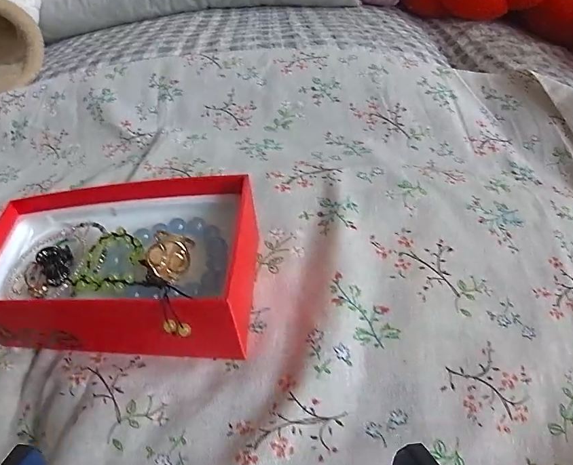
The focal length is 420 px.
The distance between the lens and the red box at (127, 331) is 20.7 cm.
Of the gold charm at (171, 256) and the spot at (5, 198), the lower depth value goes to the gold charm at (171, 256).
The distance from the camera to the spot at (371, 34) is 52.4 cm.
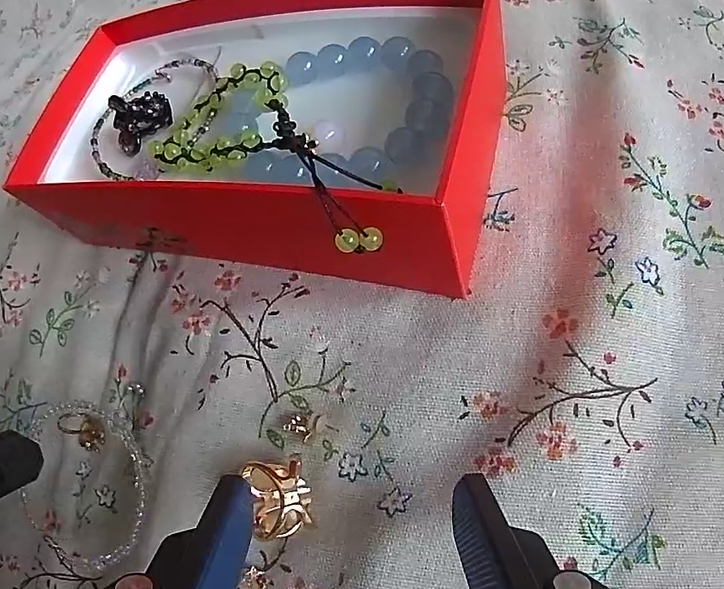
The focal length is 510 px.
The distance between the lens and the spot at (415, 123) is 14.0 cm.
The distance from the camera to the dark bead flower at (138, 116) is 17.4 cm.
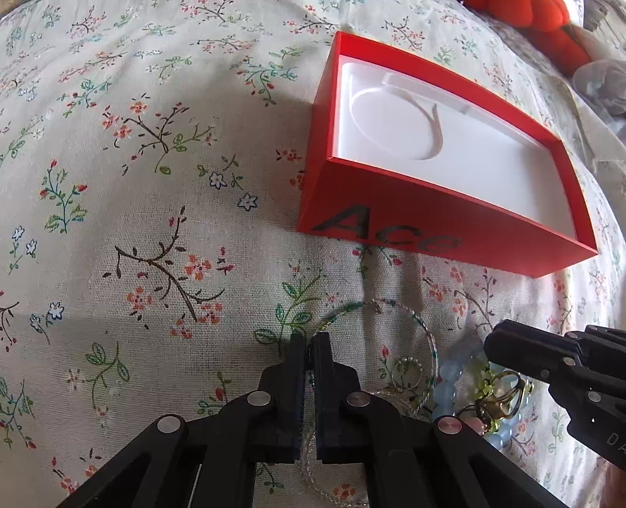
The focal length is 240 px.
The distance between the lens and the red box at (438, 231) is 12.0 cm.
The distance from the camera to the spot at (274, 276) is 12.8 cm.
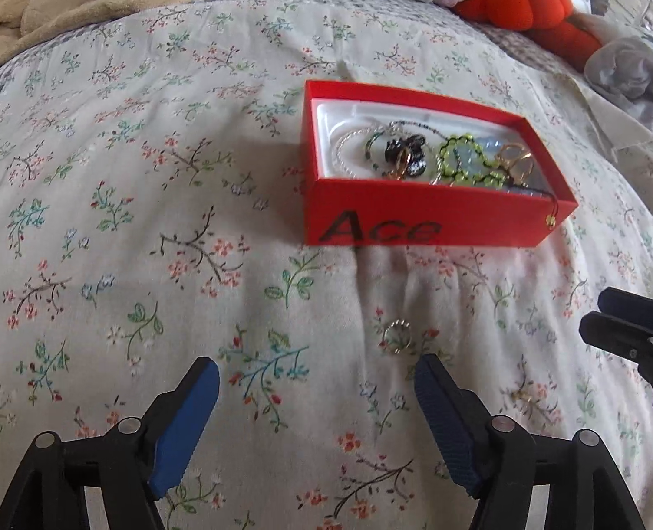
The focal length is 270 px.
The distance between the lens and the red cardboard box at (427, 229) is 18.3 cm.
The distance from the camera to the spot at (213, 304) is 16.1 cm.
